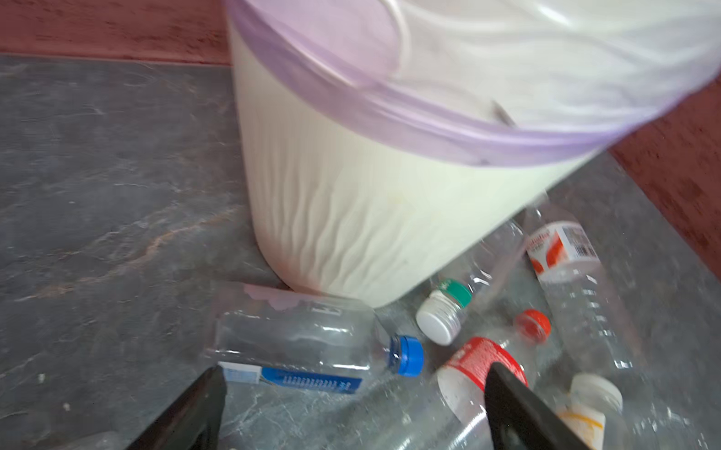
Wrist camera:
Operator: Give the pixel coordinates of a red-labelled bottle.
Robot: 480,361
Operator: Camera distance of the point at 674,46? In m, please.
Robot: around 0.09 m
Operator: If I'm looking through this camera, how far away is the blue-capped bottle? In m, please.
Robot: around 0.24 m
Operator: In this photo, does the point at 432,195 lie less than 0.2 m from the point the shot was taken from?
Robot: yes
